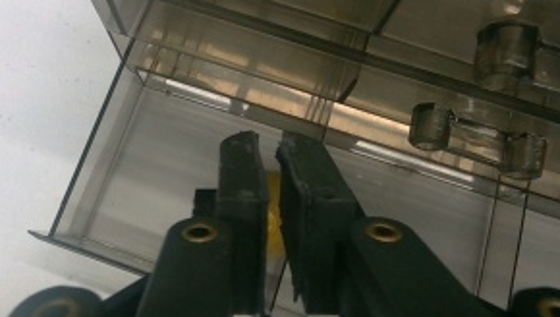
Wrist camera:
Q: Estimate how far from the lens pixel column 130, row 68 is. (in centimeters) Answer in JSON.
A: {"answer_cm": 16}
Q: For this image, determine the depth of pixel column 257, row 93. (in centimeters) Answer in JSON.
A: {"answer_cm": 16}
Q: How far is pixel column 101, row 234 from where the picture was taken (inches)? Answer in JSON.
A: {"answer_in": 6}
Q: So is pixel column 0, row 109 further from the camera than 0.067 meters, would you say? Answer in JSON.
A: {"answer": true}
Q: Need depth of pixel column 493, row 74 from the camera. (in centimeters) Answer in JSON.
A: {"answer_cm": 9}
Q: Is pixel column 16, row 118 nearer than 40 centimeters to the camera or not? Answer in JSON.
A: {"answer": true}
